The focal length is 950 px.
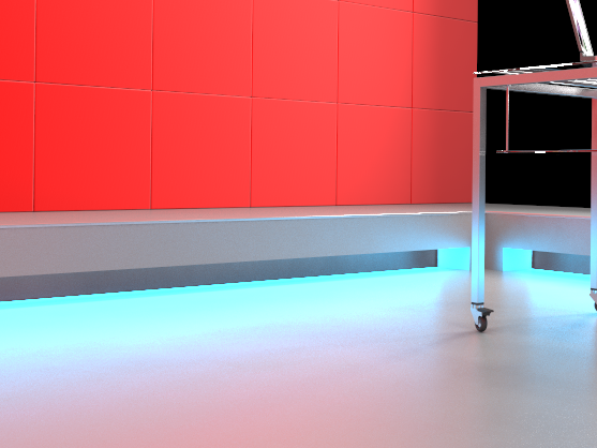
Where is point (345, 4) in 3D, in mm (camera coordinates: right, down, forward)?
(230, -1074, 4598)

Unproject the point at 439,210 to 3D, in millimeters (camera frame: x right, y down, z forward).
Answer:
(626, -59, 4180)

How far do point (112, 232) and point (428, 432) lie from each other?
1728 mm

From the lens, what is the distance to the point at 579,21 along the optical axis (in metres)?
2.43

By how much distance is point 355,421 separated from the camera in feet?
5.34

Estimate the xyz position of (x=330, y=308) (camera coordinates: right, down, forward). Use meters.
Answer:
(0.10, 0.26, 2.94)

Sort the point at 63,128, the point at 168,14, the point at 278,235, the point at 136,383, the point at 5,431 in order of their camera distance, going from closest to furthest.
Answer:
the point at 5,431 < the point at 136,383 < the point at 278,235 < the point at 63,128 < the point at 168,14

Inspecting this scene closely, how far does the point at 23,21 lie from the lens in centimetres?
366

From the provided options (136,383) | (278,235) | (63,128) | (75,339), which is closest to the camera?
(136,383)

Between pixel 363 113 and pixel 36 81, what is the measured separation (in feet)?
5.46

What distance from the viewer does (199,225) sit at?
10.7 feet

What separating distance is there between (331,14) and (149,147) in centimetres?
118

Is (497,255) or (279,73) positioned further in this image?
(279,73)

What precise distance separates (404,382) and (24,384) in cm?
75

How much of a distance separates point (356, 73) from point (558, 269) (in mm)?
1399

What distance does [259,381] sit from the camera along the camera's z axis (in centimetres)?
194

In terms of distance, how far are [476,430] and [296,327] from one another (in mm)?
1058

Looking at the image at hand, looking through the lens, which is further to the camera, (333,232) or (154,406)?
(333,232)

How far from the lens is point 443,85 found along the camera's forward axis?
5024 millimetres

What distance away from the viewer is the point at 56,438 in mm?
1533

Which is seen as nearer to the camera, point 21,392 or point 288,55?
point 21,392

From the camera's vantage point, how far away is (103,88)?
3871 millimetres

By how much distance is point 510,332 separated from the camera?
2504mm
